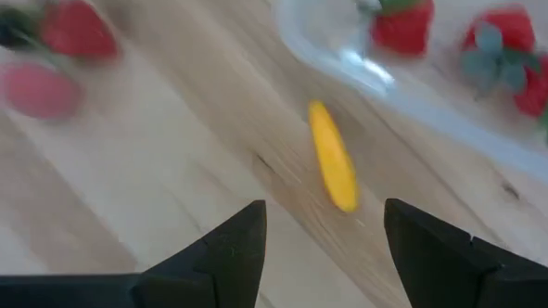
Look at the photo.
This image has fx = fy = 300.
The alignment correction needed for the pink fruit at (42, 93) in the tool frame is 15.5 centimetres left and 3.1 centimetres up.
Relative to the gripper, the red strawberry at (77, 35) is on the left.
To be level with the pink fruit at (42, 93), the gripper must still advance 7.4 centimetres.
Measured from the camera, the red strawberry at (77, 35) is 16.3 centimetres away.
